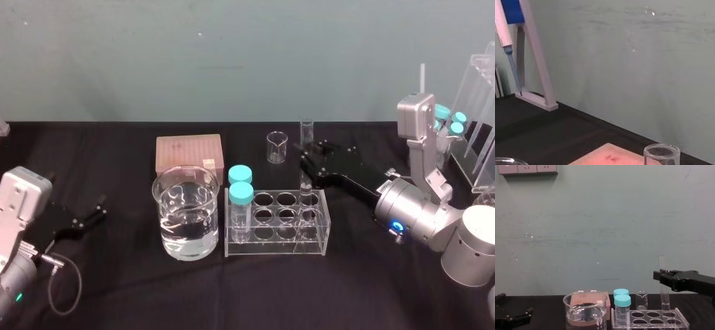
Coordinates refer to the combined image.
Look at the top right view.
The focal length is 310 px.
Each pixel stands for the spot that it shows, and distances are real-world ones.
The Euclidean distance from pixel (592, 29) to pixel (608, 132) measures 54 cm.
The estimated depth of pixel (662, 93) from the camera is 90 cm.
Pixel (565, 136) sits 62 cm from the camera.
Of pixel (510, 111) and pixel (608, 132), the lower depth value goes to pixel (608, 132).
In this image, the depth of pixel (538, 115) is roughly 74 cm.
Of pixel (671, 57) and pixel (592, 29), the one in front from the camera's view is pixel (671, 57).
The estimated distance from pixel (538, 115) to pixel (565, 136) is 14 cm.
